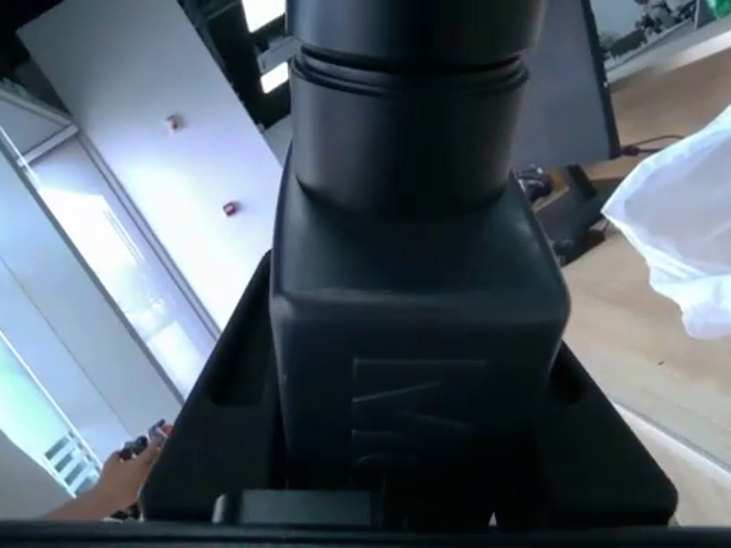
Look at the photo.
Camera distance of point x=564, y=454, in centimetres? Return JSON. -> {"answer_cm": 7.5}
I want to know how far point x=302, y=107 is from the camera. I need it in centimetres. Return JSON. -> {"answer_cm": 6.9}
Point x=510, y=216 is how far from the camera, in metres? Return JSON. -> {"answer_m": 0.073}
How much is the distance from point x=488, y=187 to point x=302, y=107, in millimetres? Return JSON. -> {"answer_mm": 29}
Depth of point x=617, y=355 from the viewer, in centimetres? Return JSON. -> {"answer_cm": 49.8}
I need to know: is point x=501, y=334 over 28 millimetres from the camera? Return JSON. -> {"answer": true}
